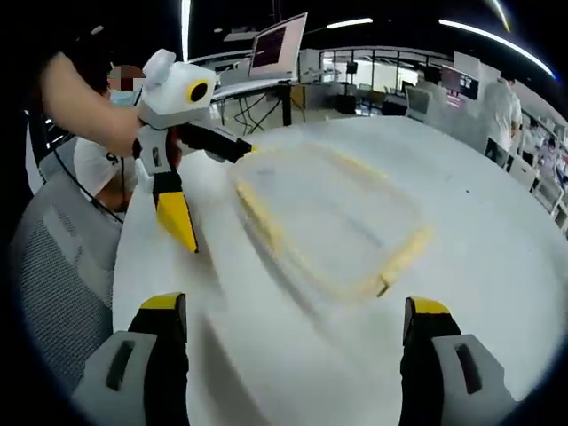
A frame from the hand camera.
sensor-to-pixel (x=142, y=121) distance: 0.129 m
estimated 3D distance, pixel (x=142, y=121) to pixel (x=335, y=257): 0.246 m
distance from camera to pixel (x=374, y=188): 0.267 m
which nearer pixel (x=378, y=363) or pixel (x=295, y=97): Pixel (x=378, y=363)
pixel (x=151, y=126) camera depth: 0.131 m
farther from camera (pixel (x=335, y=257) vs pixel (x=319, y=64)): Pixel (x=319, y=64)
